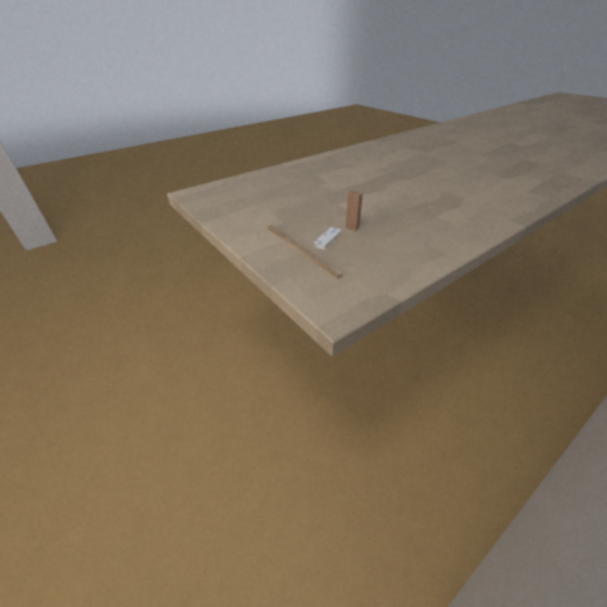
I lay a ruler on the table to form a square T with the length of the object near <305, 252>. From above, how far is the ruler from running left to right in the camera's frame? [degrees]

Around 36 deg.

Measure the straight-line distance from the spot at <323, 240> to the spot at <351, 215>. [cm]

Around 7.7 cm.

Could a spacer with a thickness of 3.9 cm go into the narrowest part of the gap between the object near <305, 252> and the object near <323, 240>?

No.

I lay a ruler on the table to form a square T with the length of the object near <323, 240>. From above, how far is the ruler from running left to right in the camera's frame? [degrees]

Around 33 deg.

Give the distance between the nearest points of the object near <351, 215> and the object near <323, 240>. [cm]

Around 2.2 cm.

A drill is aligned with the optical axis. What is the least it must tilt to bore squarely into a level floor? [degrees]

Around 49 deg.

